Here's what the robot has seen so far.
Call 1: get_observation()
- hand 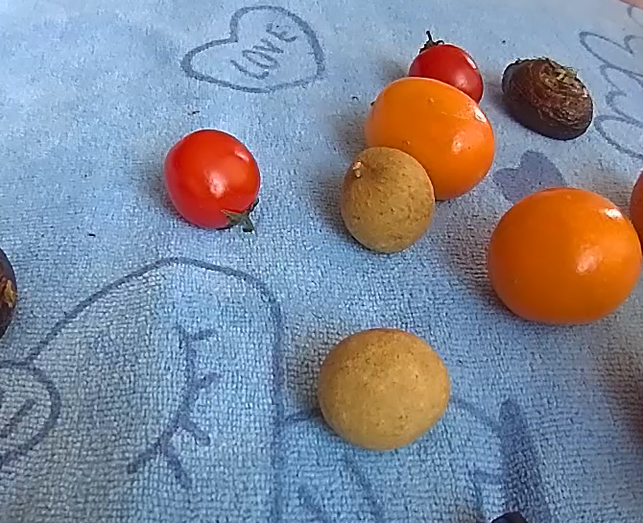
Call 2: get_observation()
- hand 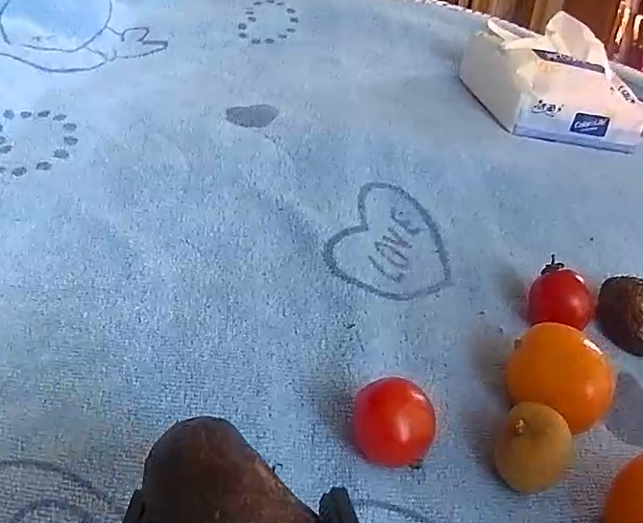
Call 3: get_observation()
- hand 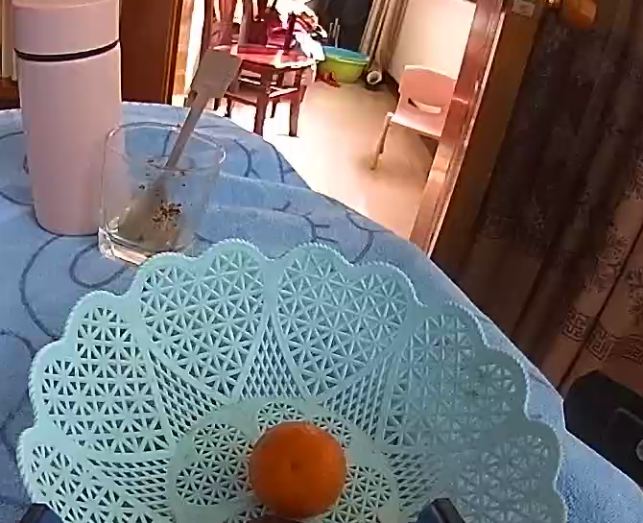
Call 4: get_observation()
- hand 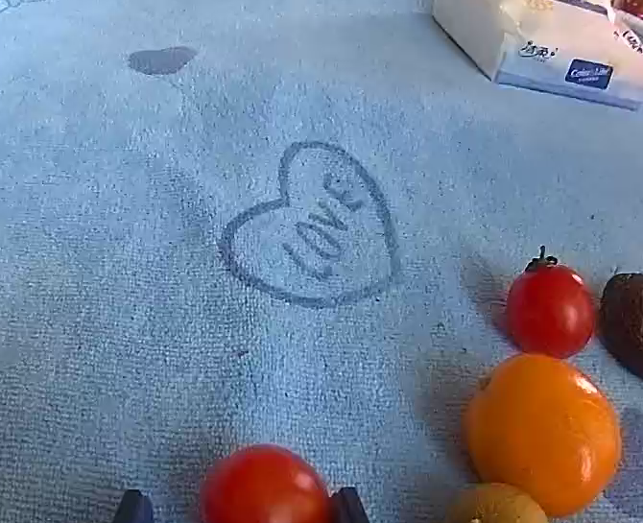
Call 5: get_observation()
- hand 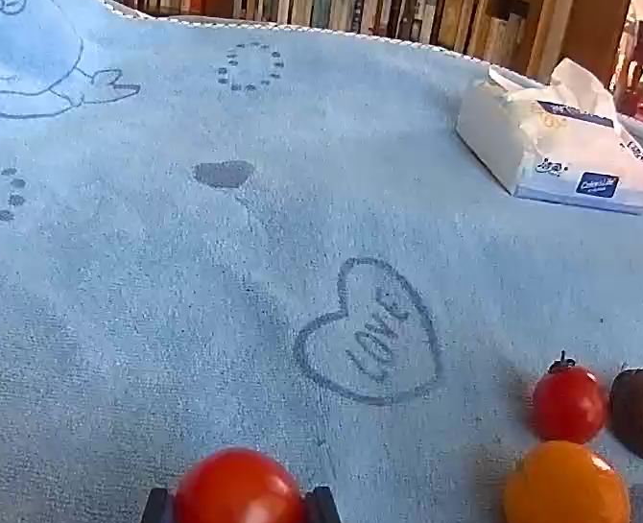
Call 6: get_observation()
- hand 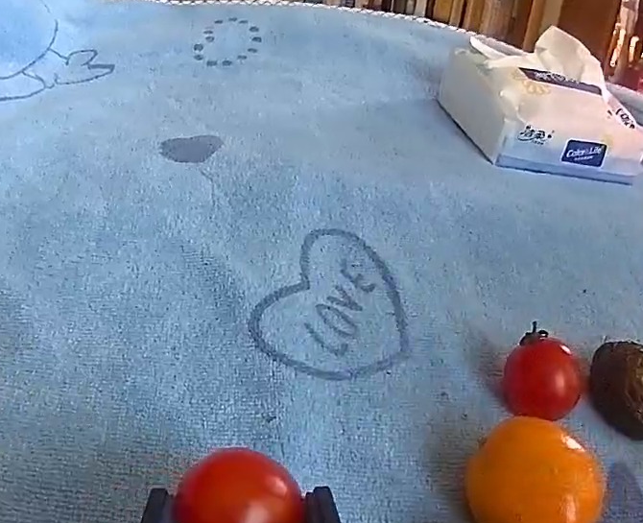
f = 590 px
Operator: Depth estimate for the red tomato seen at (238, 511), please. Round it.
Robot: 0.10 m
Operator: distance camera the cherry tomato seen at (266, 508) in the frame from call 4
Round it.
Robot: 0.10 m
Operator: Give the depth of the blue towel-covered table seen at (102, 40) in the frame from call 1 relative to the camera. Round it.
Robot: 0.24 m
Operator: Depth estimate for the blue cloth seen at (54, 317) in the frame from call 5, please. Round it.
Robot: 0.20 m
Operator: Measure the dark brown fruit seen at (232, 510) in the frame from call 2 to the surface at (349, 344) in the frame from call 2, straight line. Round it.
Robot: 0.12 m
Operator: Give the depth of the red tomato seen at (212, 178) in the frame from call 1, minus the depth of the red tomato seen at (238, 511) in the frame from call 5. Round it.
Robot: 0.05 m
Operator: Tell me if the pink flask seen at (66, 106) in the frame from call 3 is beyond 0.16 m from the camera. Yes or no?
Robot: yes
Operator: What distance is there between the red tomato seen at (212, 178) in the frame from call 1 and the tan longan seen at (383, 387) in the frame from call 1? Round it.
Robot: 0.07 m
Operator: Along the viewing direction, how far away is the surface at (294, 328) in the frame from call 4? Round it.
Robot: 0.16 m
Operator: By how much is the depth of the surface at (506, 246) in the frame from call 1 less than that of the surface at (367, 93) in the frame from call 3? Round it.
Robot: 3.97 m
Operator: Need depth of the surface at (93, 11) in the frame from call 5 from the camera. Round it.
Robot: 0.42 m
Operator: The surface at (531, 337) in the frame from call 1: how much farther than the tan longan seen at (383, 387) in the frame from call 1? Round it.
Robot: 0.04 m
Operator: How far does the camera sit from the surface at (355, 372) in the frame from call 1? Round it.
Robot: 0.11 m
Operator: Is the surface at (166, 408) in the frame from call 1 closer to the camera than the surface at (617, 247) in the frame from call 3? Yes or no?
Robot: yes
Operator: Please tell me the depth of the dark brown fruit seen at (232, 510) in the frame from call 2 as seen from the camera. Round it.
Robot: 0.10 m
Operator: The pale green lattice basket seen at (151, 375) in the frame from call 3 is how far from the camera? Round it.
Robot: 0.26 m
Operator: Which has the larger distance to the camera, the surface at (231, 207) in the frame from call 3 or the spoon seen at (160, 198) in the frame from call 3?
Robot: the surface at (231, 207) in the frame from call 3
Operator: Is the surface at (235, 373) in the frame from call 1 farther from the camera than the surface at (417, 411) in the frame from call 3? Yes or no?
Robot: no
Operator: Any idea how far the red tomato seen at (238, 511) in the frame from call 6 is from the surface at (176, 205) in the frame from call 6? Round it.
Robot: 0.17 m
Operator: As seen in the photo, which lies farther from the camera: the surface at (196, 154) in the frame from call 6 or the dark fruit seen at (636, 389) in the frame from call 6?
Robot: the surface at (196, 154) in the frame from call 6
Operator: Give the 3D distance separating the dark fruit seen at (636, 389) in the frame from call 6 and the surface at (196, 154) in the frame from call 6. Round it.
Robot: 0.22 m
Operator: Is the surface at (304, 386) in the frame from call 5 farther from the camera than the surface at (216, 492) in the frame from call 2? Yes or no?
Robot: yes
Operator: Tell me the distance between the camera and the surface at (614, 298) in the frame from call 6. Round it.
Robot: 0.26 m
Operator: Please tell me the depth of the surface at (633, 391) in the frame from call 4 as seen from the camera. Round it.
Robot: 0.17 m
